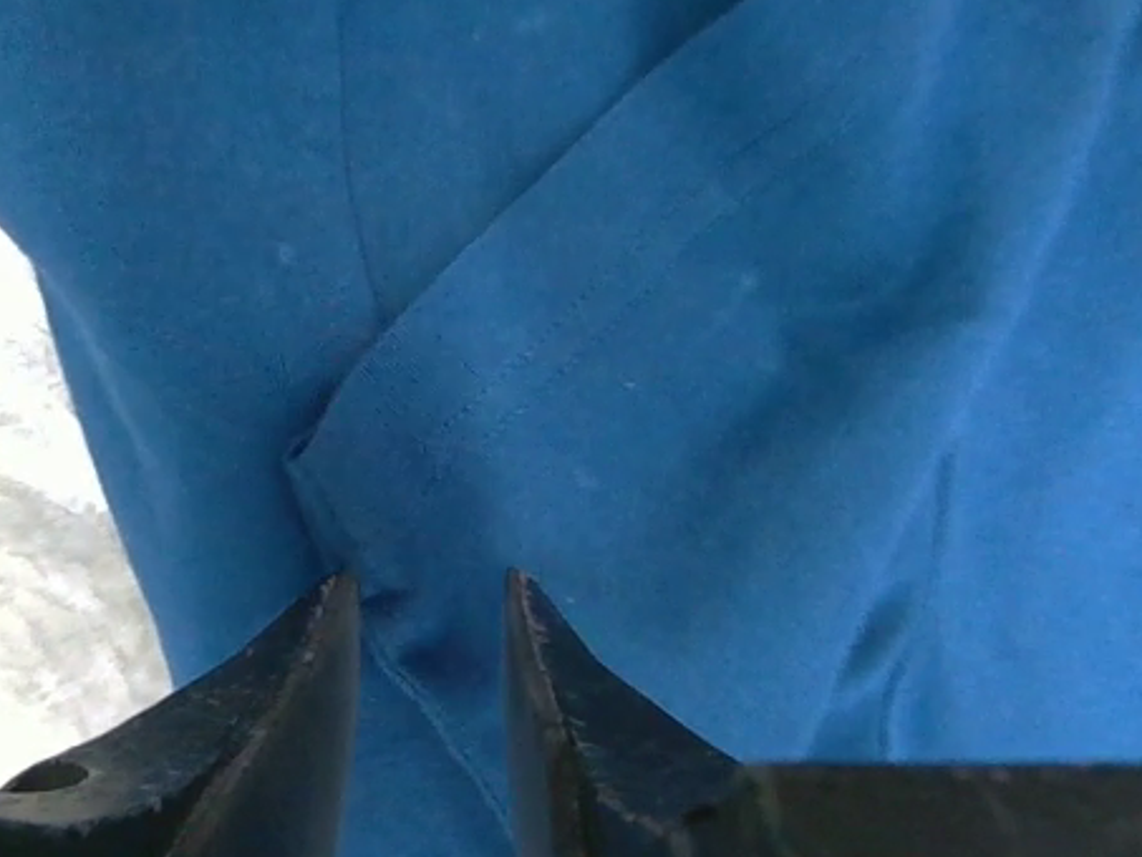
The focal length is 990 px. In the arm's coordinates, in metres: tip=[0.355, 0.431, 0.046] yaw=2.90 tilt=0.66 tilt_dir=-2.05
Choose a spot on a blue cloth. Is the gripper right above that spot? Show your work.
Blue cloth: at (739, 258)
Where the gripper would land: (420, 587)
Gap right in the picture ≈ 0.053 m
Gap up in the picture ≈ 0.050 m
Picture right, in the arm's axes = (cos(yaw), sin(yaw)) = (cos(2.90), sin(2.90)) = (-0.971, 0.239)
Picture up, in the arm's axes = (-sin(yaw), cos(yaw)) = (-0.239, -0.971)
Move = gap right · picture right + gap up · picture up = 0.053 · (-0.971, 0.239) + 0.050 · (-0.239, -0.971) = (-0.063, -0.036) m
Goal = tip + move = (0.355, 0.431) + (-0.063, -0.036) = (0.292, 0.395) m
Distance to move = √((-0.063)² + (-0.036)²) = 0.073 m
Lined up (within 0.02 m)? 0.073 ≥ 0.02, so no
